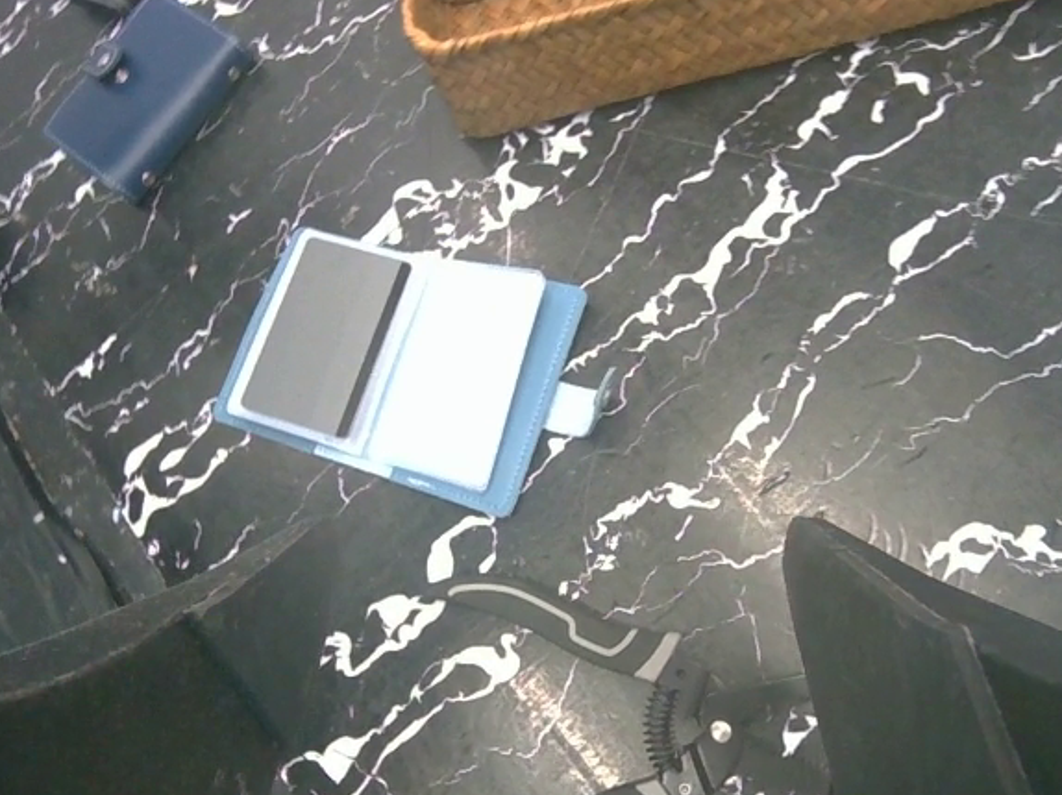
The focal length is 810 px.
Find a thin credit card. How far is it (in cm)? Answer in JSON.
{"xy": [317, 357], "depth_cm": 35.9}
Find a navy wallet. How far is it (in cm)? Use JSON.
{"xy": [163, 71], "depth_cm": 42.4}
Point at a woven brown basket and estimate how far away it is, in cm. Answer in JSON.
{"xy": [550, 48], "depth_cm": 33.4}
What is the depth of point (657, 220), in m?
0.356
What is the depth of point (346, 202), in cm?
39.8
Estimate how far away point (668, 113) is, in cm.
36.9
